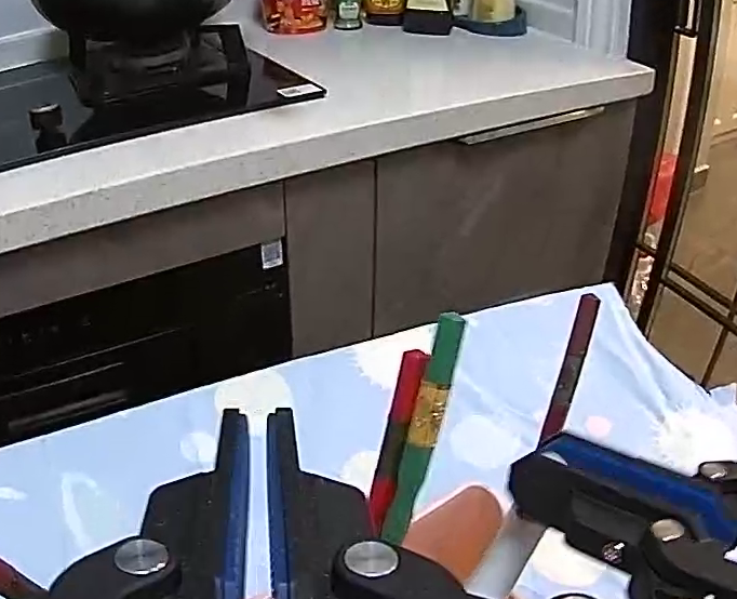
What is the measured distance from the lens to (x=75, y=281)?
63.2 cm

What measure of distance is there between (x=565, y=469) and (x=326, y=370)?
1.045ft

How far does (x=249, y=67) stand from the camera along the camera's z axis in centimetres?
83.7

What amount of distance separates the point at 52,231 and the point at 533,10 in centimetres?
91.7

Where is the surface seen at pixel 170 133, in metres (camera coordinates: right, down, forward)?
(-0.215, -0.182, 0.691)

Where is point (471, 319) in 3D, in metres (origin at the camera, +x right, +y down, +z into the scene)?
(0.080, 0.016, 0.514)

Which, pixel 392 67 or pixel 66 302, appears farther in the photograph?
pixel 392 67

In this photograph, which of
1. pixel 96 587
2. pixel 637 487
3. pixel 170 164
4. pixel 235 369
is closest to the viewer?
pixel 96 587

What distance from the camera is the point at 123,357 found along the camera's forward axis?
71.9 centimetres

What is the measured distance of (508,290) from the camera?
1035mm

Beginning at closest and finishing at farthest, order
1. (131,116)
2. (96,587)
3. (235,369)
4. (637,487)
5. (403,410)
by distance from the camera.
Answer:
1. (96,587)
2. (637,487)
3. (403,410)
4. (131,116)
5. (235,369)

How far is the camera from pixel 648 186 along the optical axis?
1.091m

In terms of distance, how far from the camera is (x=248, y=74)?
2.715ft

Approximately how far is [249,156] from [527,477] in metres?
0.555

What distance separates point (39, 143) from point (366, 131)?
1.214 ft

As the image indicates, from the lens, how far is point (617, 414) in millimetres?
456

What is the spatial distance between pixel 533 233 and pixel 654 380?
53.8 centimetres

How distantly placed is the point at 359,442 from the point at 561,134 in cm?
65.4

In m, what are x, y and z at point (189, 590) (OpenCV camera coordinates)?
(-0.021, 0.038, 0.077)

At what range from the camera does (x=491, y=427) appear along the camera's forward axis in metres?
0.443

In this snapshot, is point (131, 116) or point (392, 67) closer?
point (131, 116)

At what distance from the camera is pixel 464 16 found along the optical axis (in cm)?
109.6
